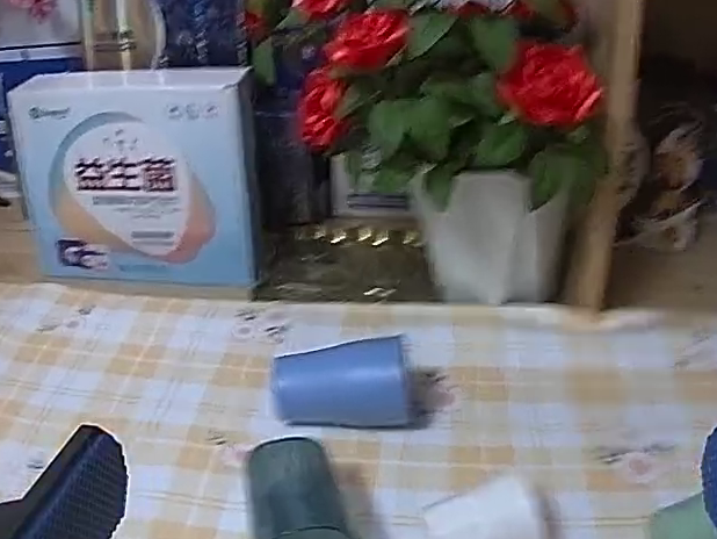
- If the robot exchanged the positions of the boxed product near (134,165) and the white cup near (487,526), would the white cup near (487,526) appear on the left or right of the boxed product?
= left
- If the boxed product and the white cup near (487,526) traded places, would the boxed product end up to the left or right of the white cup near (487,526)?
= right
